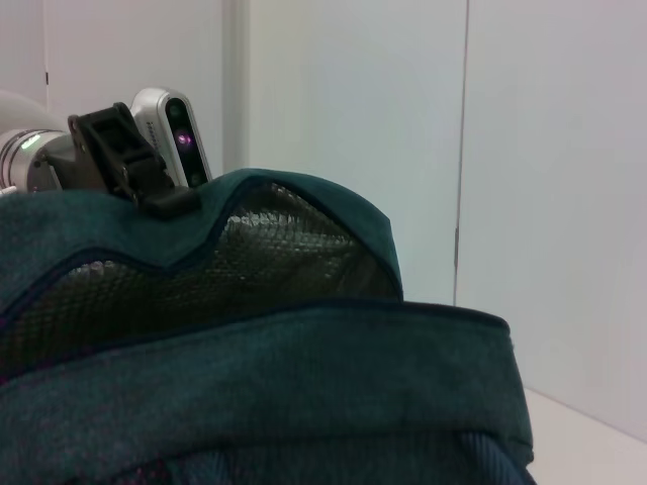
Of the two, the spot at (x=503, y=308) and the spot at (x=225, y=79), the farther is the spot at (x=225, y=79).
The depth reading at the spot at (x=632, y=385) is 50.5 centimeters.
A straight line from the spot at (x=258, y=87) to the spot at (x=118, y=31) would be 33.1 centimeters long.
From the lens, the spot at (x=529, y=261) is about 58.3 centimeters away.
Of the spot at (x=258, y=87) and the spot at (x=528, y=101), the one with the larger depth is the spot at (x=258, y=87).
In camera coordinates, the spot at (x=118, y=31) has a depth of 119.3 centimeters.
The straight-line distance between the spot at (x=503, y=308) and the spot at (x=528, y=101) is 20.3 centimeters.
